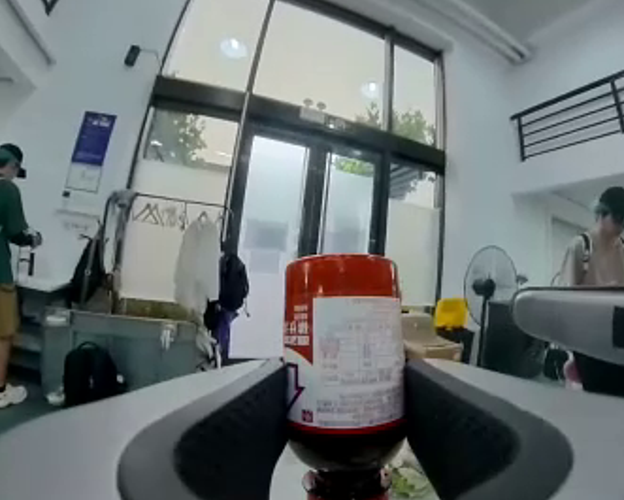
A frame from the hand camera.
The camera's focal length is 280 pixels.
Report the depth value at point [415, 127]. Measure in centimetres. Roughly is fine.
336 centimetres
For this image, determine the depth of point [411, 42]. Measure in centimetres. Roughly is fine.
341 centimetres
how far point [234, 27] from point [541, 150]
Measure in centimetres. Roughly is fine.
431 centimetres
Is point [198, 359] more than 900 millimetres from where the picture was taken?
yes
